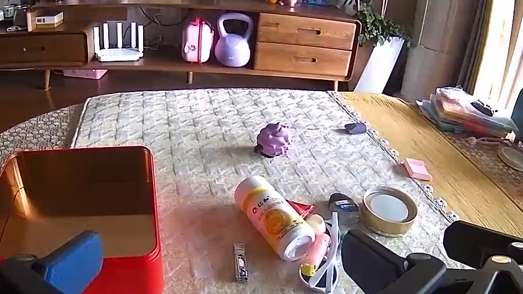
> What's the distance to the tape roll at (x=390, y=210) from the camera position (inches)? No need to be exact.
Estimated at 17 inches.
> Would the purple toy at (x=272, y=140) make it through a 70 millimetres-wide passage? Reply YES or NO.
YES
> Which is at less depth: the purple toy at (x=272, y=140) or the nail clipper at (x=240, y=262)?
The nail clipper.
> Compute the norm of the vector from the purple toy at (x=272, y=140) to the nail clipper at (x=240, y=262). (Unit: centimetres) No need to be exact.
Estimated: 21 centimetres.
